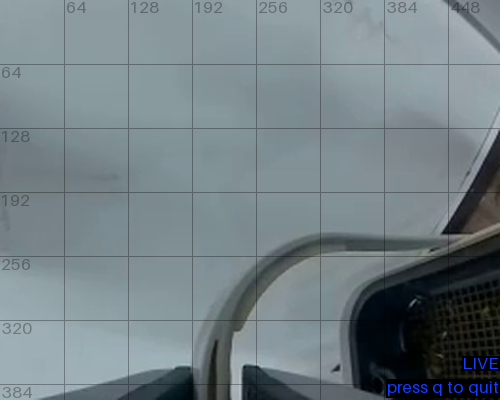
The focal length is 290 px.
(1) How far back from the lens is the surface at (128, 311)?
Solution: ~44 cm
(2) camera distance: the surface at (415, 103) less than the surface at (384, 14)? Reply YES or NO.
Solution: NO
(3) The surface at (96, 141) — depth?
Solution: ~29 cm
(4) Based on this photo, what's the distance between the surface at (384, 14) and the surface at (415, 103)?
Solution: ~14 cm
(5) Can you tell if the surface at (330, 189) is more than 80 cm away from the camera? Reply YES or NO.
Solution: NO
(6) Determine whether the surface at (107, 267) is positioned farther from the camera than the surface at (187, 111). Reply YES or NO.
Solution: YES
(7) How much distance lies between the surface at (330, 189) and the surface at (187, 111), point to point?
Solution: ~24 cm
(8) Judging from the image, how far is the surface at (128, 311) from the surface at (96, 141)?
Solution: ~30 cm
